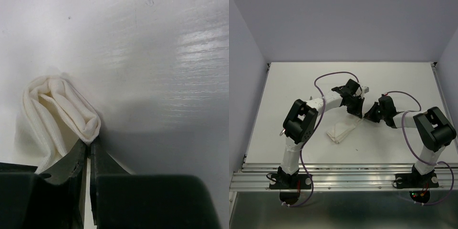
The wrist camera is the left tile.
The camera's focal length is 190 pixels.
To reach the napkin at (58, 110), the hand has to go left.
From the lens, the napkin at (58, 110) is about 14.4 cm away.
